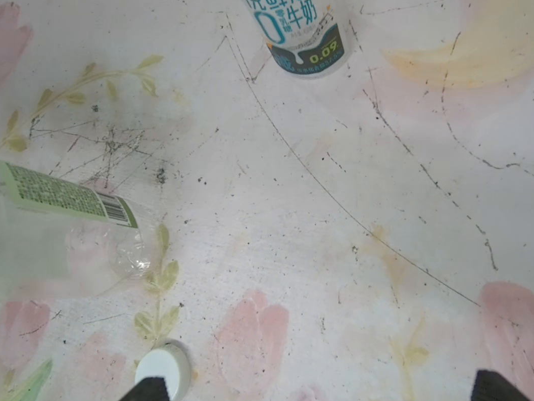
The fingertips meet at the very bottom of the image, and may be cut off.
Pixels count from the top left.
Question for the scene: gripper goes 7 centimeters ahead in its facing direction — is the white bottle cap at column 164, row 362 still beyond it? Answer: Yes.
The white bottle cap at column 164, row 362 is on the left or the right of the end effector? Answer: Left.
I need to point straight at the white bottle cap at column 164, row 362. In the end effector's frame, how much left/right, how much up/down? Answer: Left by 11.3 centimeters / down by 12.5 centimeters.
